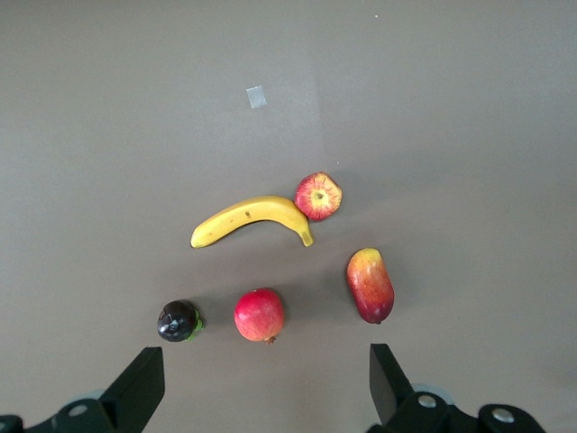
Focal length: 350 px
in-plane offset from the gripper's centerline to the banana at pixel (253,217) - Left: 0.047 meters; up: 0.034 meters.
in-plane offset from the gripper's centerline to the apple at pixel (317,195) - Right: 0.047 meters; up: 0.068 meters.
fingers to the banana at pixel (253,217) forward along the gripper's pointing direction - 0.367 meters.
